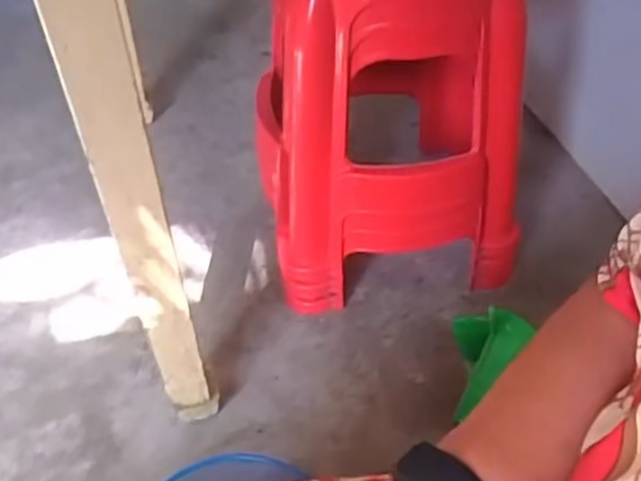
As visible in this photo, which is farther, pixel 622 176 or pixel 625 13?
pixel 622 176

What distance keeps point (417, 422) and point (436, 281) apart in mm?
282

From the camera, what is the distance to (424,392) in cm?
103.1

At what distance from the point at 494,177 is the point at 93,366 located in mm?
654

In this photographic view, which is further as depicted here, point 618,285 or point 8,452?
point 8,452

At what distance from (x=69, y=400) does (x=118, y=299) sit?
7.35 inches

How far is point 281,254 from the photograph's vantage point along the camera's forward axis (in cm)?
113.6

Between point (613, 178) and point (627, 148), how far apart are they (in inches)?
3.56

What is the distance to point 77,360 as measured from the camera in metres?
1.10

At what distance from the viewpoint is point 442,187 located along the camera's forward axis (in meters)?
1.00

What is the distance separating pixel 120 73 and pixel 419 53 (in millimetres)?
461

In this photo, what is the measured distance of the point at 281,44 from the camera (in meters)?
1.10

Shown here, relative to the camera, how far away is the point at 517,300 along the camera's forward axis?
44.50 inches

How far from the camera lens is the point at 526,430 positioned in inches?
12.22

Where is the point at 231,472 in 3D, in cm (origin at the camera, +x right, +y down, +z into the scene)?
(-10.2, 27.1, 87.0)

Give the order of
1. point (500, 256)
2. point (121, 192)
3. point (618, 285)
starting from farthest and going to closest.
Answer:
point (500, 256)
point (121, 192)
point (618, 285)

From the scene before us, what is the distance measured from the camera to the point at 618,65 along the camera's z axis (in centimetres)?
135.4

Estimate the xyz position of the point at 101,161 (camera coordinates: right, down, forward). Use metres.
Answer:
(-0.198, -0.072, 0.673)

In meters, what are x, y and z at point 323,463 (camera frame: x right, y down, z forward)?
(0.005, 0.277, 0.913)

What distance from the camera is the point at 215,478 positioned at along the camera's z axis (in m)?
0.86

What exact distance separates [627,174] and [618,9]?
44.3 cm

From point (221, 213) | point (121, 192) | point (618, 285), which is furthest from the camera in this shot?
point (221, 213)
